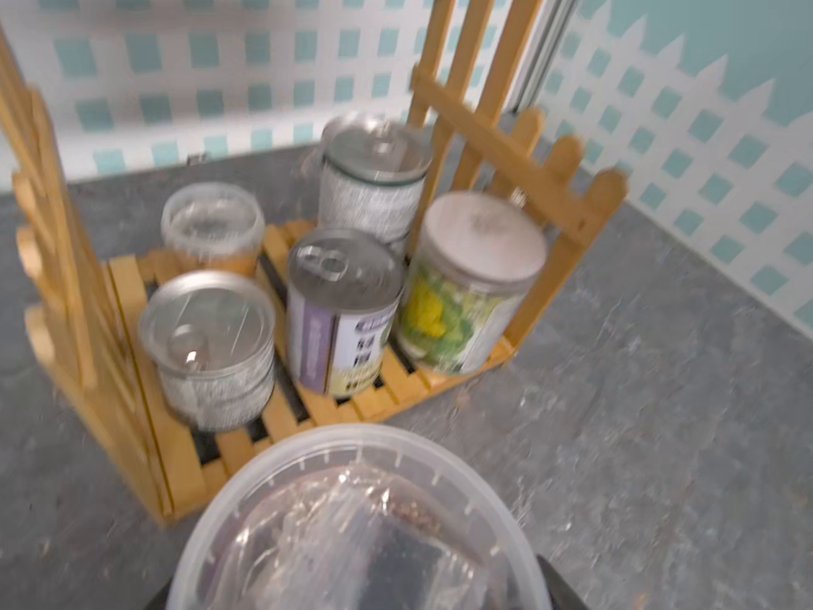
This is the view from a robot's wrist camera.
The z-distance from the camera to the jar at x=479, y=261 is 0.255 metres.
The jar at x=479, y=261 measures 0.076 metres across.
